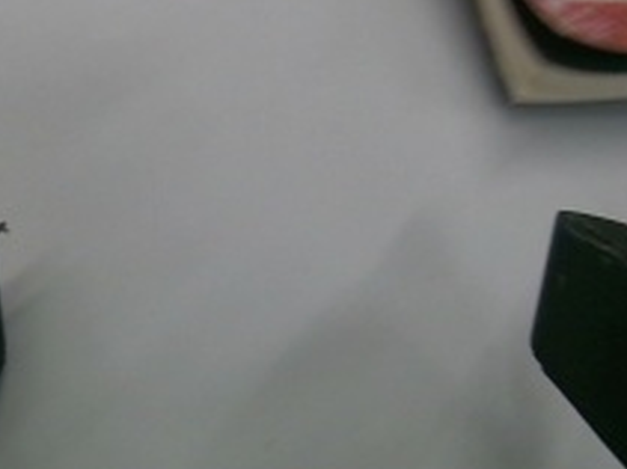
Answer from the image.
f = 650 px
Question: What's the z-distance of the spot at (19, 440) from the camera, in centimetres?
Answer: 8.9

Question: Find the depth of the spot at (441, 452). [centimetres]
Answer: 10.7

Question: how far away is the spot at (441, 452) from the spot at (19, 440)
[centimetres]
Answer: 6.6

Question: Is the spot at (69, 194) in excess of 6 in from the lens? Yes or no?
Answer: no

